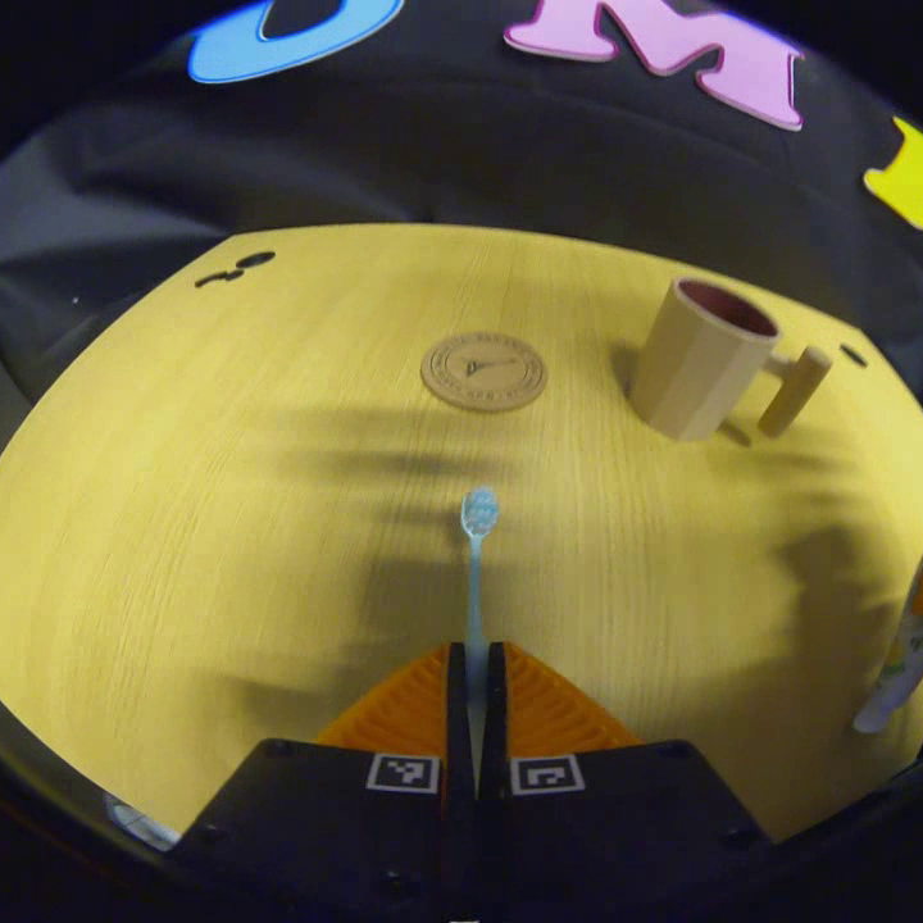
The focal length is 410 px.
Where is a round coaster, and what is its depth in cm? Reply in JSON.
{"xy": [485, 367], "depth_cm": 29.1}
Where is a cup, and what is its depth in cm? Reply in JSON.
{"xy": [713, 337], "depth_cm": 18.0}
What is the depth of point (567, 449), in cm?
24.7
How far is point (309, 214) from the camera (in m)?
0.44
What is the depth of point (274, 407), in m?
0.26
